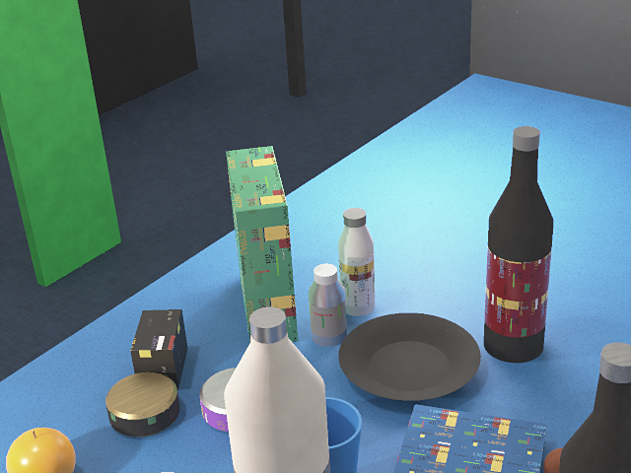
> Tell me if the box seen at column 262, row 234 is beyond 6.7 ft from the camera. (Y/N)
N
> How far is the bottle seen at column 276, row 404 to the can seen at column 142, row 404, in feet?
approx 1.2 ft
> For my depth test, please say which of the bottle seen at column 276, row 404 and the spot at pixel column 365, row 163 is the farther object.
the spot at pixel column 365, row 163
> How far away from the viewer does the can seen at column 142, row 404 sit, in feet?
Close to 3.8 ft.
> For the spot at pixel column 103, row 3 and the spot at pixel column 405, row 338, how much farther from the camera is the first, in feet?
Something like 8.4 ft.
